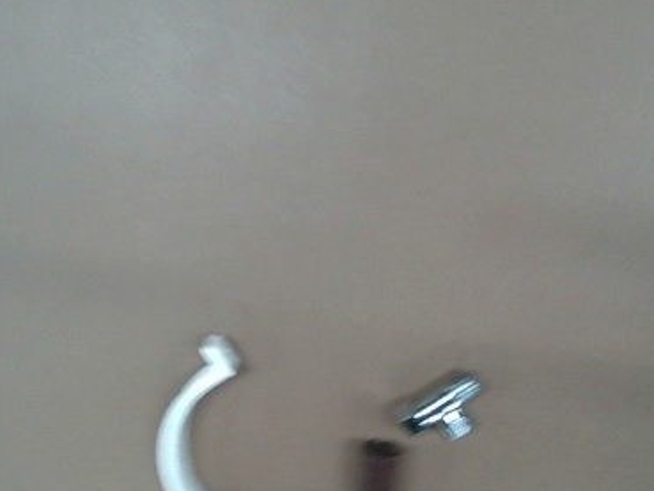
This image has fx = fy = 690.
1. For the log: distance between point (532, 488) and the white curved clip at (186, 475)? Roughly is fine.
26 cm.
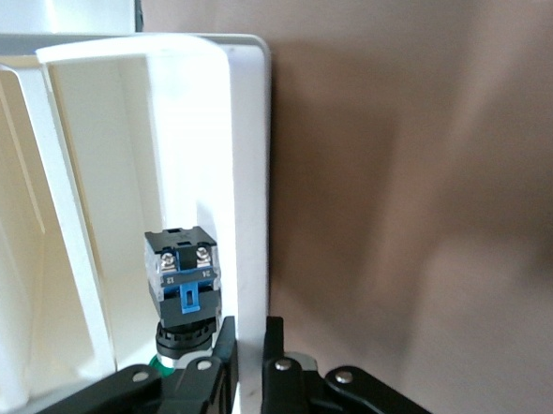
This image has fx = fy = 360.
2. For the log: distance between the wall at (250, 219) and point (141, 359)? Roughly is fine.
27 cm.
